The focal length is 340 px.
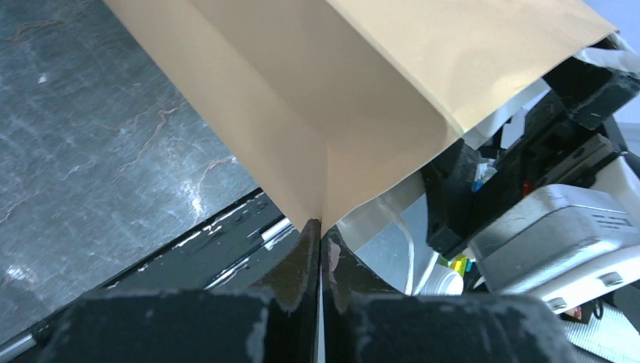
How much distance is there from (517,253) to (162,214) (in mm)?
289

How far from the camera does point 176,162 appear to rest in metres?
0.308

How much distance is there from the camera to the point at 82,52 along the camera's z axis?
0.794 ft

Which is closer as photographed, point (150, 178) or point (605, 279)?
point (605, 279)

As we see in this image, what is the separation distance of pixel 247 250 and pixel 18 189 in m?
0.209

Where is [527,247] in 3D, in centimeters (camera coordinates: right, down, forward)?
(6.8, 2.2, 10.9)

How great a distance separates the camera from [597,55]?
134 millimetres

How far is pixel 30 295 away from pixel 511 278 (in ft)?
1.047

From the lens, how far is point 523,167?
0.584 feet

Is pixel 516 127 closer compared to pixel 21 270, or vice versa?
pixel 21 270

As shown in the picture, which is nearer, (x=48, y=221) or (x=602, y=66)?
(x=602, y=66)

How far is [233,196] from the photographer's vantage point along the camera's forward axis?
358 millimetres

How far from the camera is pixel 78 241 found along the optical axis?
267mm

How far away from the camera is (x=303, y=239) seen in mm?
114

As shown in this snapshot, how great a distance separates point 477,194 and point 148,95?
0.261 metres

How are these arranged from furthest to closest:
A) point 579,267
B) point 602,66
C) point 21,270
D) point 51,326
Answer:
point 51,326 → point 21,270 → point 602,66 → point 579,267

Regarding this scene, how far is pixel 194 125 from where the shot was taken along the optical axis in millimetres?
311

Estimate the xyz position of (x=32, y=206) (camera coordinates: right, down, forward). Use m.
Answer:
(-0.206, 0.018, 0.242)

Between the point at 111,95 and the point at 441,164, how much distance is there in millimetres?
249

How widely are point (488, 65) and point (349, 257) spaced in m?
0.076

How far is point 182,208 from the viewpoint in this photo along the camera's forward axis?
321mm

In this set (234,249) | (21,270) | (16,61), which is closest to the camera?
(16,61)

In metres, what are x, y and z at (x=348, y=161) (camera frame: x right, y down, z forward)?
(0.011, -0.007, 0.126)
